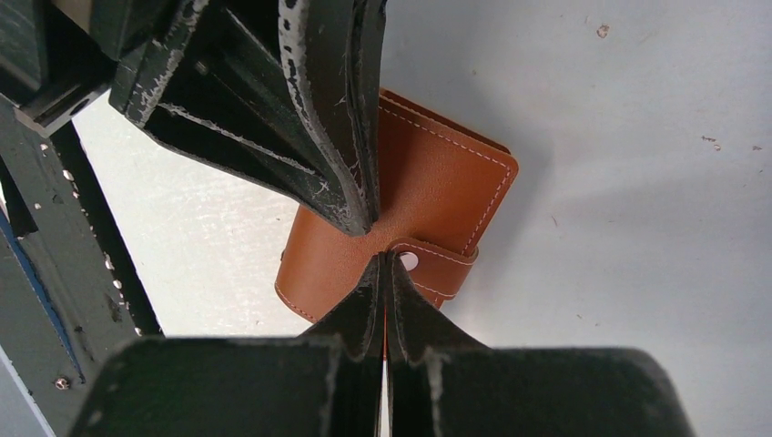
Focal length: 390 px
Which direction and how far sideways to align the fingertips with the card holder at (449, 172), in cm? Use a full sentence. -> The lateral offset of the card holder at (449, 172) from the gripper fingertips is 2.3 cm right.
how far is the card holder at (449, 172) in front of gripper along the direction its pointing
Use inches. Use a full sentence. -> Along the tool axis, the card holder at (449, 172) sits beyond the tool tip by 0.8 in.
